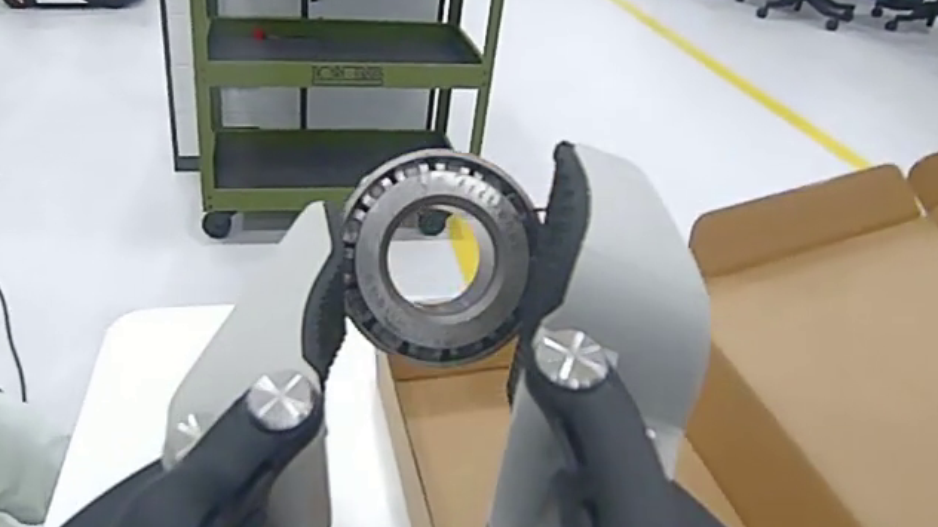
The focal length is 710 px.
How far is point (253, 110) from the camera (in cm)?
190.0
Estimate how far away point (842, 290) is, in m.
0.476
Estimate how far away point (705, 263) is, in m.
0.511
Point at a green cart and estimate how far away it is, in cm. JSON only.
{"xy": [251, 168], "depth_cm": 173.4}
